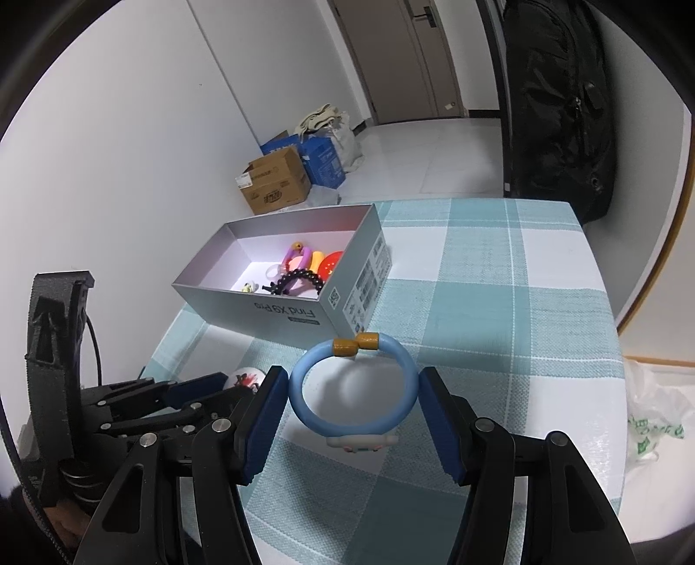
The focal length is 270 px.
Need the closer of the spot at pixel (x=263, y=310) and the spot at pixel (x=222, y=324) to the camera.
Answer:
spot at pixel (x=263, y=310)
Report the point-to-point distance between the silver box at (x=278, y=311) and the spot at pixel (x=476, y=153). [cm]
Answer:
156.7
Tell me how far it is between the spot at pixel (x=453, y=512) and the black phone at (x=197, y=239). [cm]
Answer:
Black phone not found
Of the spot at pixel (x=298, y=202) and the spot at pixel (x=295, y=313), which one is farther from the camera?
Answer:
spot at pixel (x=298, y=202)
